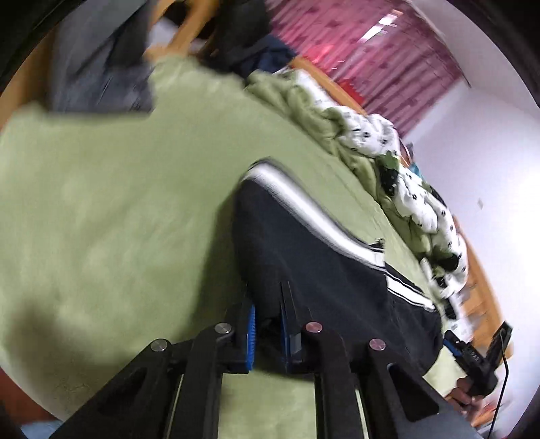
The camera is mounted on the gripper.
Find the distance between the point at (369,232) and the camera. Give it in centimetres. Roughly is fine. 49
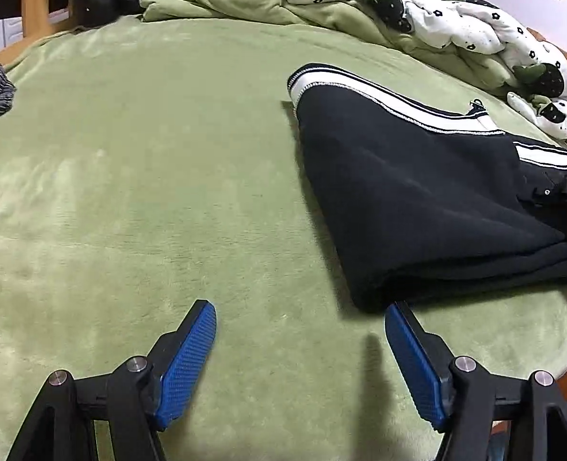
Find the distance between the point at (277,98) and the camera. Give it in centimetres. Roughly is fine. 27
